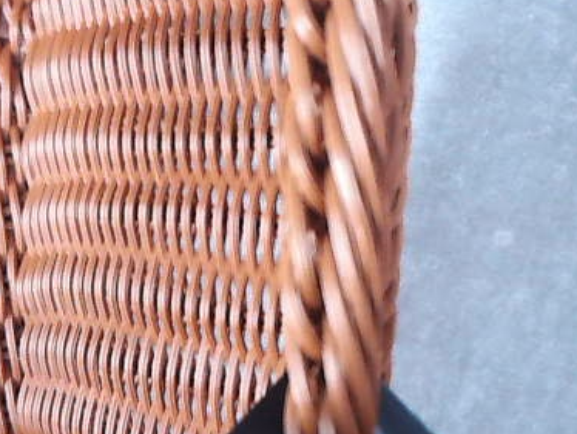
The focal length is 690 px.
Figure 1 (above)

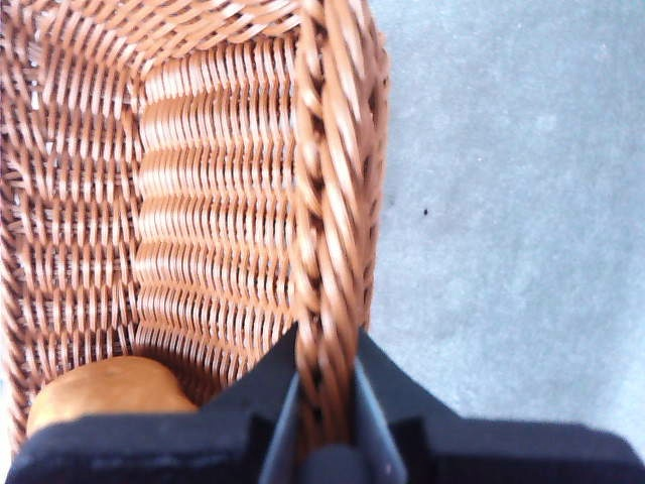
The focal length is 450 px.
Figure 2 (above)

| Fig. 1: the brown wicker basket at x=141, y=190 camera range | 20.9cm |
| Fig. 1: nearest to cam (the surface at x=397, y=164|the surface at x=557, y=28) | the surface at x=397, y=164 |
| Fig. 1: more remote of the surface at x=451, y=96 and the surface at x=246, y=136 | the surface at x=451, y=96 |
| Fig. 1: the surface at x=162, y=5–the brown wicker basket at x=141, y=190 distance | 5.3cm |
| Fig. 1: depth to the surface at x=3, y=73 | 24.7cm |
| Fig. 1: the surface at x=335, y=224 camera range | 9.6cm |
